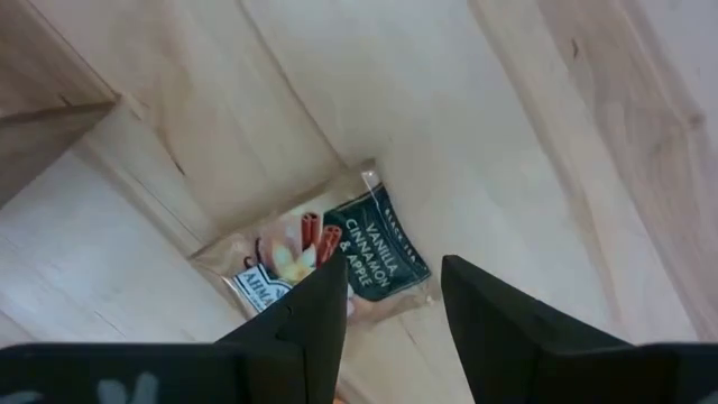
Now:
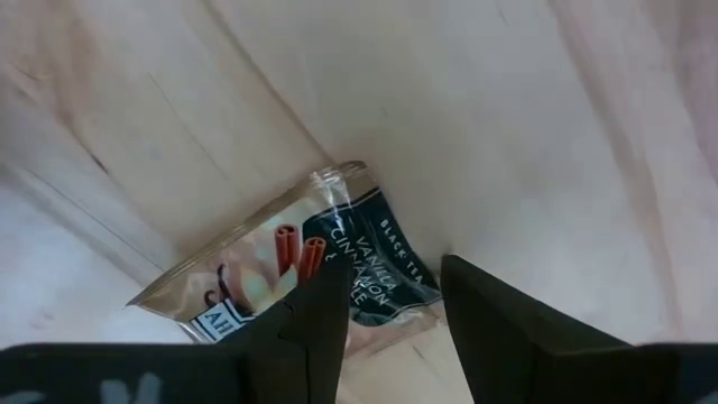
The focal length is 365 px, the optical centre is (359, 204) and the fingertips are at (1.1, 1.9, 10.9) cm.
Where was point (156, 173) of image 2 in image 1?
[217, 173]
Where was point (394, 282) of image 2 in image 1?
[395, 263]
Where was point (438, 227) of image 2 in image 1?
[427, 222]
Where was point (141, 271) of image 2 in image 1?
[188, 245]
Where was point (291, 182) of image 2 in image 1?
[315, 181]
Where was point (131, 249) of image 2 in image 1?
[186, 230]
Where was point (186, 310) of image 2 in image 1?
[229, 268]
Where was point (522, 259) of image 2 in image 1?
[491, 251]
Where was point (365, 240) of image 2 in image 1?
[374, 227]
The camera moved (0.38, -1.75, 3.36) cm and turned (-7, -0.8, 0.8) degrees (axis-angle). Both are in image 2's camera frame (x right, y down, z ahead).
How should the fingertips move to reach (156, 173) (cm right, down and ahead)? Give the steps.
Match in image 1: (217, 173)
Lens distortion: small
Corrected for the turn = (217, 173) rotated by (7, 0.8, -0.8) degrees = (220, 130)
Parallax in x = 220 − 156 = 64 px
Pixels from centre = 220 − 359 = -139 px
Depth = (focal length × move right − pixels from centre × move ahead) / parallax = (365 × 0.38 − (-139) × 3.36) / 64 = (138.7 − (-467.04)) / 64 = 605.74 / 64 = 9.5 cm
Right of the camera = (x − centre x) × depth / focal length = (156 − 359) × 9.5 / 365 = -5.3 cm
Down from the camera = (y − centre y) × depth / focal length = (173 − 204) × 9.5 / 365 = -0.8 cm
From the fingertips = (right, down, depth) − fingertips = (-5.3, -0.8, 9.5) − (1.1, 1.9, 10.9) = (-6.4, -2.7, -1.4) cm
If I closed now, would that point be between the fingertips? no
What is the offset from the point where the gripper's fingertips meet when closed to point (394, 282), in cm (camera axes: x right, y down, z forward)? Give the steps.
Match in image 1: (395, 263)
Lens distortion: small
Corrected for the turn = (395, 263) rotated by (7, 0.8, -0.8) degrees = (400, 217)
Parallax in y = 217 − 282 = -65 px
Pixels from centre = 217 − 204 = 13 px
Depth = (focal length × move down − pixels from centre × move ahead) / parallax = (365 × (-1.75) − 13 × 3.36) / (-65) = (-638.75 − 43.68) / (-65) = -682.43 / (-65) = 10.5 cm
Right of the camera = (x − centre x) × depth / focal length = (394 − 359) × 10.5 / 365 = 1.0 cm
Down from the camera = (y − centre y) × depth / focal length = (282 − 204) × 10.5 / 365 = 2.2 cm
From the fingertips = (right, down, depth) − fingertips = (1.0, 2.2, 10.5) − (1.1, 1.9, 10.9) = (-0.1, 0.3, -0.4) cm
If I closed now, would that point be between the fingertips? yes
